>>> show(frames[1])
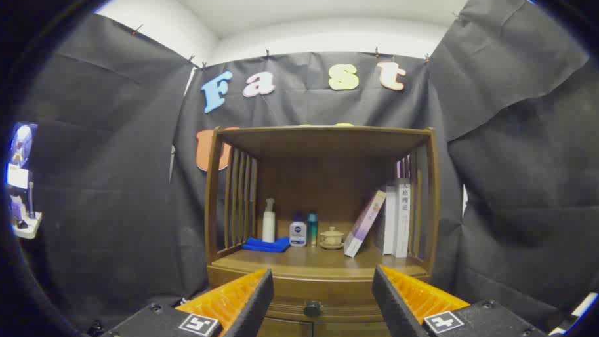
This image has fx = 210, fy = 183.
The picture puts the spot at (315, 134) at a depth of 0.520 m.
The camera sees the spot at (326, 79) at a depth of 1.307 m.
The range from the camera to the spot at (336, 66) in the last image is 1.327 m.
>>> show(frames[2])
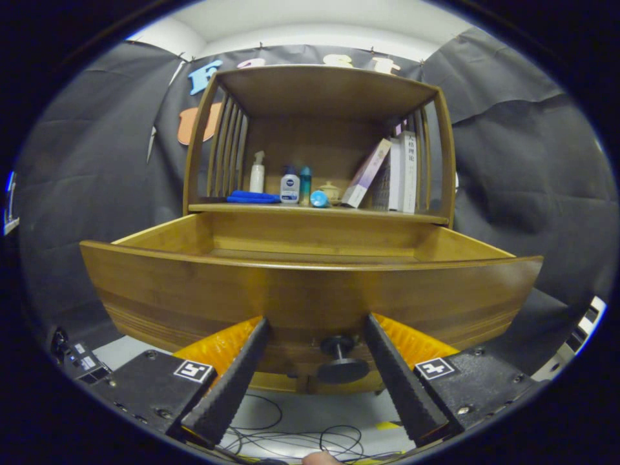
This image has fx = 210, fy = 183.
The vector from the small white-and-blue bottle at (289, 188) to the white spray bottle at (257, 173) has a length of 0.121 m.
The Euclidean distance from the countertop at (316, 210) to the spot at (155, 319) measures 0.305 m.
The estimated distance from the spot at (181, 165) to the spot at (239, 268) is 1.129 m.
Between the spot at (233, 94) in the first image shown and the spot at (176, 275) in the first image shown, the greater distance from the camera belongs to the spot at (233, 94) in the first image shown.
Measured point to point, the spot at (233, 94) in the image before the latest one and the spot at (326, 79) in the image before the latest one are 0.658 m apart.
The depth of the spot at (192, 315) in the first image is 0.061 m.
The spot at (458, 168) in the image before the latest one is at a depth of 0.880 m.
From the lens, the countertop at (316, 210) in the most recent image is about 0.357 m away.
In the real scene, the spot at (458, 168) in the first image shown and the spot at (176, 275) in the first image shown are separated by 1.880 m, point to point.
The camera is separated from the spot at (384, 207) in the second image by 0.574 m.
